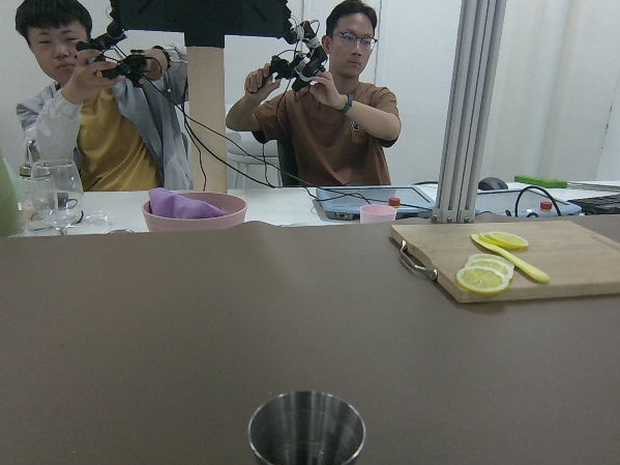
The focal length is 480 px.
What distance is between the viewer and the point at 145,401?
37.8cm

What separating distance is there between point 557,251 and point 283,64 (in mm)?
938

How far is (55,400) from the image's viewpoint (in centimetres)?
37.7

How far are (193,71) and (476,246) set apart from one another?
887mm

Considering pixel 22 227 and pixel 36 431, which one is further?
pixel 22 227

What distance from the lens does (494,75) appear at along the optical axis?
757mm

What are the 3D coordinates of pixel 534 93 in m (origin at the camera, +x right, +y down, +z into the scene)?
(1.273, -0.786, 2.722)

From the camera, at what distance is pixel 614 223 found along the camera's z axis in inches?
35.03

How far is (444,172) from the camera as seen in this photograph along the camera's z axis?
80.5 cm

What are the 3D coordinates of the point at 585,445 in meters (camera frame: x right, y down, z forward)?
(0.201, 0.156, 0.345)

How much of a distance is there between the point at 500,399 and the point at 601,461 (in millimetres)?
82

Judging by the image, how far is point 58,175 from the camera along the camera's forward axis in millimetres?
795

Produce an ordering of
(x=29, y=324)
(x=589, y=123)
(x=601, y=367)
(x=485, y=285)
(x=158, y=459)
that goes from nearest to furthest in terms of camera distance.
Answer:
(x=158, y=459) < (x=601, y=367) < (x=29, y=324) < (x=485, y=285) < (x=589, y=123)

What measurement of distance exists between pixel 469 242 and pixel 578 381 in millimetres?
307

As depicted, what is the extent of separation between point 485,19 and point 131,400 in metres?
0.70

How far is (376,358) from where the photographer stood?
1.456 ft

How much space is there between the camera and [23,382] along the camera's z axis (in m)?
0.40

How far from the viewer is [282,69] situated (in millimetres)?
1362

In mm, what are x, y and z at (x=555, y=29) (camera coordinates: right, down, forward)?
(1323, -1095, 2588)

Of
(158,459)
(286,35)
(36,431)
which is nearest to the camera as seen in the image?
(158,459)

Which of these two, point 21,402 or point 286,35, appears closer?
point 21,402

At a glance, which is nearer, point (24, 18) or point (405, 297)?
point (405, 297)

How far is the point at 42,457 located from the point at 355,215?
3.078 feet
